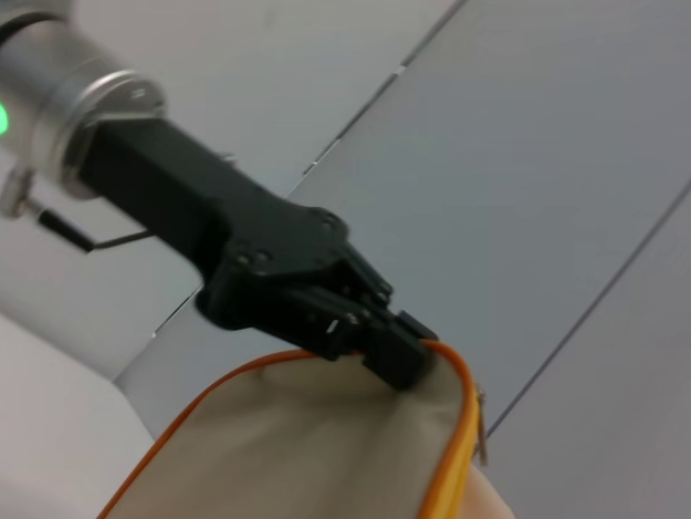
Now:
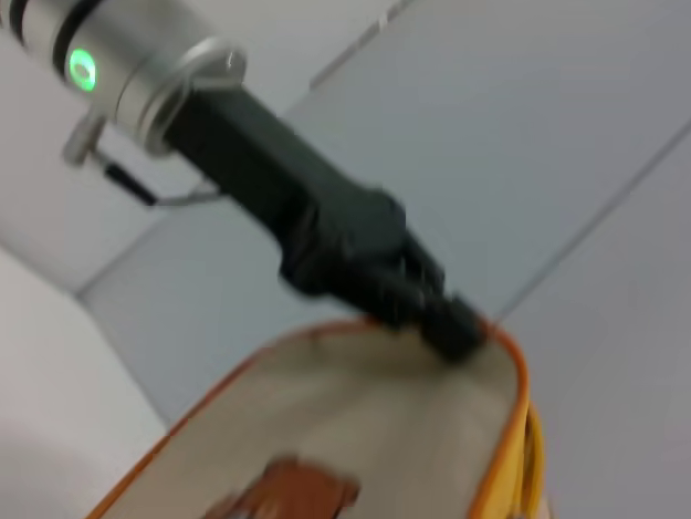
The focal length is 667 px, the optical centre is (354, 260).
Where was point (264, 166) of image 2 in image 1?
[176, 192]
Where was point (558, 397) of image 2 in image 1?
[606, 437]
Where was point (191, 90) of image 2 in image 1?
[98, 123]
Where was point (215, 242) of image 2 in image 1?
hidden
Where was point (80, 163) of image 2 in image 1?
[16, 214]
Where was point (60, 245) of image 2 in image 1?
[92, 325]
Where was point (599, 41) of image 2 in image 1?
[611, 62]
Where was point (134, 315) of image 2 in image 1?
[167, 390]
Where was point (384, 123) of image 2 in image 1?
[400, 171]
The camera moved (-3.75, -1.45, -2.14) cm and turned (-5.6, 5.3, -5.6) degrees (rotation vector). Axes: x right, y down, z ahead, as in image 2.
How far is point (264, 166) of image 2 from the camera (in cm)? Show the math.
Match in image 1: (176, 192)
Lens distortion: small
Without the rotation = (176, 192) rotated by (5.6, -5.3, 5.6) degrees = (116, 101)
Shift in x = 116 - 264 = -148 px
Pixels from centre = 116 - 354 = -238 px
Depth = (focal length * move right - pixels from centre * move ahead) / shift = (667 * (-3.75) - (-238) * (-2.14)) / (-148) = (-2501.25 - 509.32) / (-148) = -3010.57 / (-148) = 20.3 cm
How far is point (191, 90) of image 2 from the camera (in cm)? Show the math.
Match in image 1: (98, 123)
Lens distortion: small
Without the rotation = (98, 123) rotated by (5.6, -5.3, 5.6) degrees = (35, 17)
Shift in x = 35 - 191 = -156 px
Pixels from centre = 35 - 354 = -319 px
Depth = (focal length * move right - pixels from centre * move ahead) / shift = (667 * (-3.75) - (-319) * (-2.14)) / (-156) = (-2501.25 - 682.66) / (-156) = -3183.91 / (-156) = 20.4 cm
